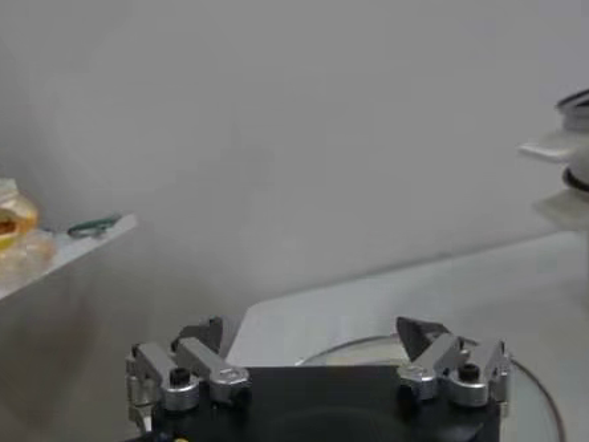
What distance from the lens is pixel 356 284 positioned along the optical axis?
695mm

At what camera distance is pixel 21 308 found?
836 mm

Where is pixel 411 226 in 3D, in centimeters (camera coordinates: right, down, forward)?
(19.0, 0.9, 71.2)

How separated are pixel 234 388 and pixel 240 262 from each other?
0.603 metres

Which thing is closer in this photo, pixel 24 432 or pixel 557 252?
pixel 557 252

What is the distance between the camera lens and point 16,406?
35.03 inches

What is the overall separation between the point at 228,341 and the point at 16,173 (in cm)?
48.9

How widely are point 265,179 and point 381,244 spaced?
0.718 ft

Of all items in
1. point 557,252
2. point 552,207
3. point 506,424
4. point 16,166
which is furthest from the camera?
point 16,166

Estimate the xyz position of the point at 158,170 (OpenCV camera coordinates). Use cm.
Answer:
(-23.2, -8.6, 73.9)

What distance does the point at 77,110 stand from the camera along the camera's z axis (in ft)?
2.399

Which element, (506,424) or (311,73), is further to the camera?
(311,73)

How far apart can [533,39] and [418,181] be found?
255 mm

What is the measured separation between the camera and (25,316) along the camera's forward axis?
0.839 m

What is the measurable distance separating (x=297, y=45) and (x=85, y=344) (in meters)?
0.674

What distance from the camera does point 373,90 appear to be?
66.9cm

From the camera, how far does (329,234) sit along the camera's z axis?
730 millimetres

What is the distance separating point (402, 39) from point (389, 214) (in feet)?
0.873

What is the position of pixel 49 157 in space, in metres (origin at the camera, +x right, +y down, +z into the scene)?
(-0.432, -0.112, 0.758)

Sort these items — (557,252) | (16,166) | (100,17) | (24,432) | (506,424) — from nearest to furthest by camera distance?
(506,424) < (557,252) < (100,17) < (16,166) < (24,432)

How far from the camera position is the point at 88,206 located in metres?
0.770

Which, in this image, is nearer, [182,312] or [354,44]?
[354,44]

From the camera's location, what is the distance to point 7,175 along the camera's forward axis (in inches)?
30.56
